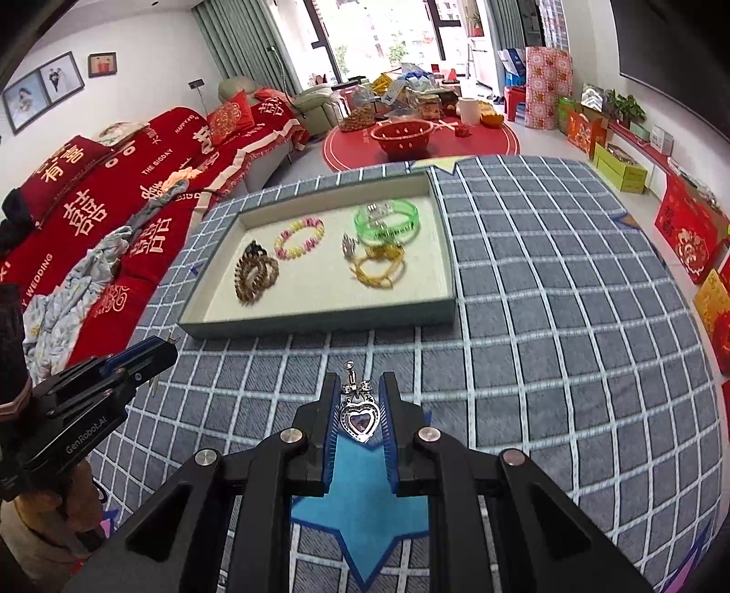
1. quick check: the silver heart pendant at <359, 420> or the spot at <291, 91> closer to cam?
The silver heart pendant at <359, 420>.
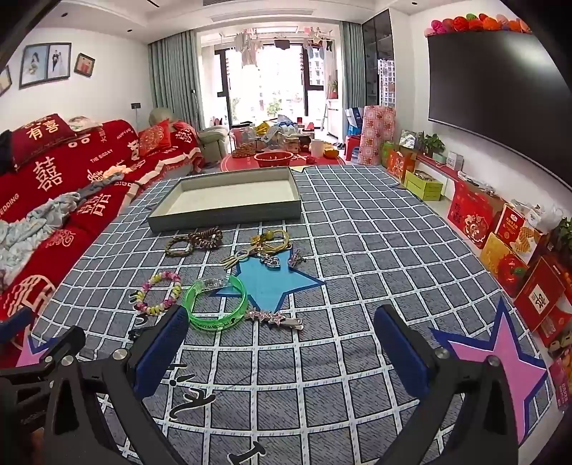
2. quick check: the spot at <225, 128> or the shallow grey tray at <228, 216> closer to cam?
The shallow grey tray at <228, 216>.
